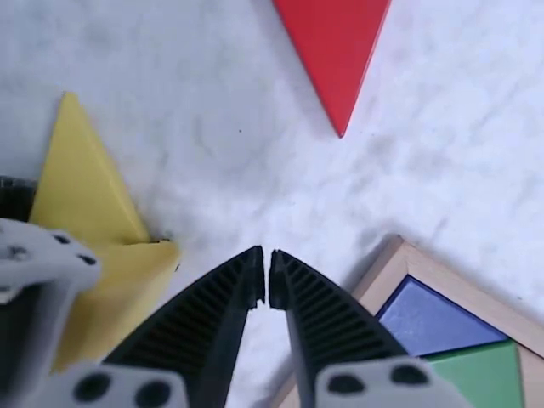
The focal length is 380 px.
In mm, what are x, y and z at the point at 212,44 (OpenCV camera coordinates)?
(-19, -54, 136)

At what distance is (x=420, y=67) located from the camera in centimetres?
13.5

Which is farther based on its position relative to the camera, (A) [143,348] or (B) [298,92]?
(B) [298,92]

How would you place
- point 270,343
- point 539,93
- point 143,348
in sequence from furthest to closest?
point 270,343, point 539,93, point 143,348

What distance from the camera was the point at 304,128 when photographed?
5.58 inches

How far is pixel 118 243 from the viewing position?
0.146 m

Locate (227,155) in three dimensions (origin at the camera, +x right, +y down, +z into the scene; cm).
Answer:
(-1.5, -1.6, 14.5)

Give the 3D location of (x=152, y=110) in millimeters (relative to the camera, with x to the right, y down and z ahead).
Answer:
(-42, -32, 142)

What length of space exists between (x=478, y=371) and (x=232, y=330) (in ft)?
0.351

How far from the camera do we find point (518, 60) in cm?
13.3

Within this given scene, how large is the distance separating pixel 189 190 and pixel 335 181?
0.056 metres

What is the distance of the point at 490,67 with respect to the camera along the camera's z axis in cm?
13.4

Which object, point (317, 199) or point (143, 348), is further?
point (317, 199)

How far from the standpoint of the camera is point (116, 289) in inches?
4.38

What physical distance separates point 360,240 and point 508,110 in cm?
7.0

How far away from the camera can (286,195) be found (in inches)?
5.85

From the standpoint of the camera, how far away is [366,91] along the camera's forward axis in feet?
0.451

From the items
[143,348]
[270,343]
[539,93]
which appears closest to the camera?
[143,348]

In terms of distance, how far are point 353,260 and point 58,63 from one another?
133mm

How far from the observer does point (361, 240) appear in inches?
5.99

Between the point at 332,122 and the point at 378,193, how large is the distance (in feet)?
0.108

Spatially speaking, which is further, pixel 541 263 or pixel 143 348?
pixel 541 263

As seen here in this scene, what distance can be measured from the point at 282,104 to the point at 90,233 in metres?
0.087
